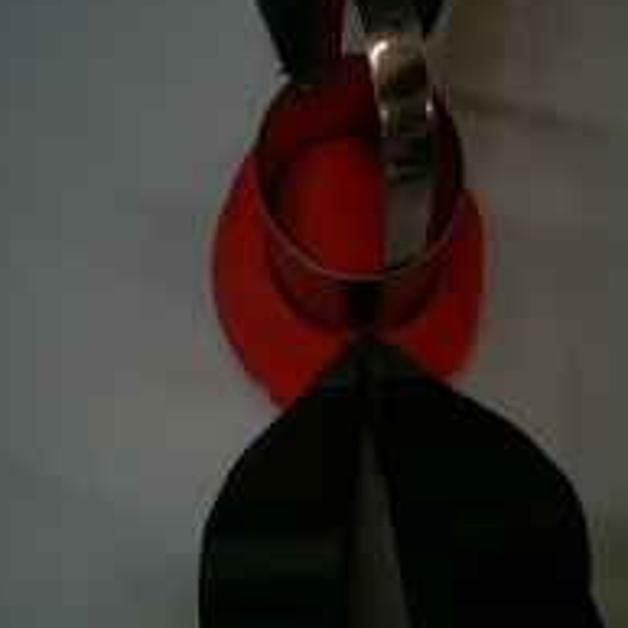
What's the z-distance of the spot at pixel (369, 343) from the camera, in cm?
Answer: It's roughly 12.8 cm from the lens.
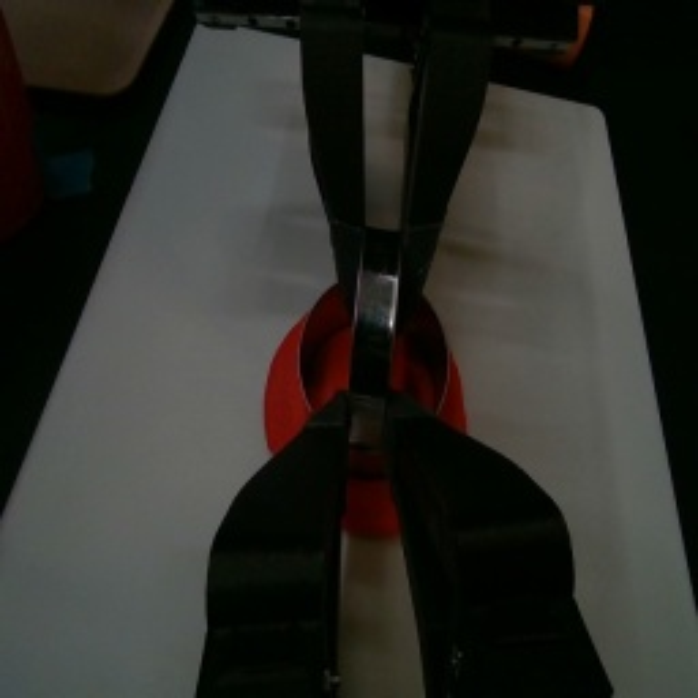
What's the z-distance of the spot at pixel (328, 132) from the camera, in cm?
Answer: It's roughly 13.0 cm from the lens.
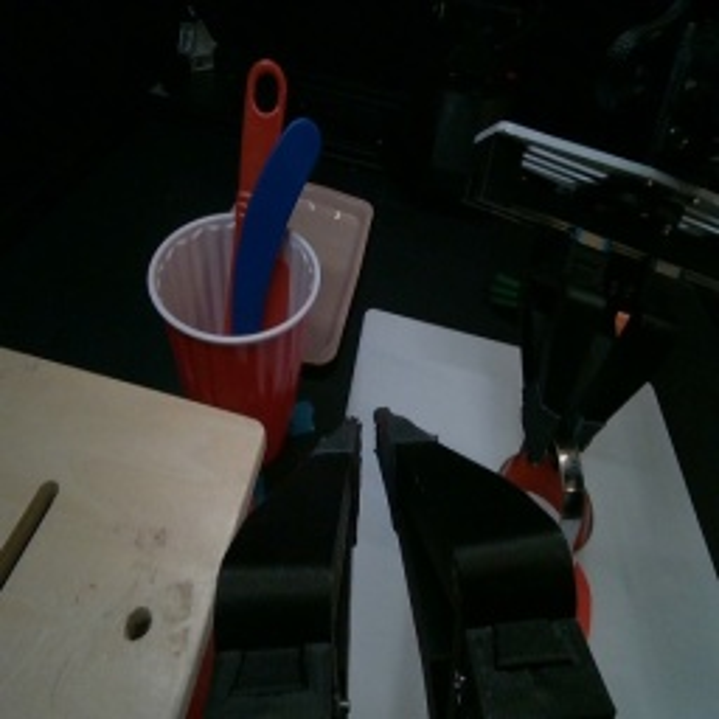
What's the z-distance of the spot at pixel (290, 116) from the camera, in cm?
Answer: It's roughly 62.0 cm from the lens.
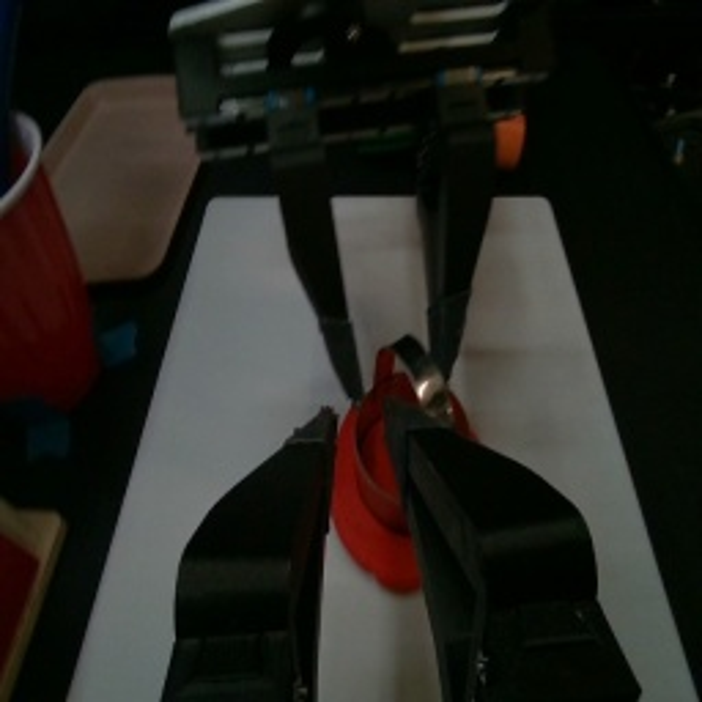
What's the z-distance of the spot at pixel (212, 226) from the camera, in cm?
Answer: It's roughly 35.3 cm from the lens.
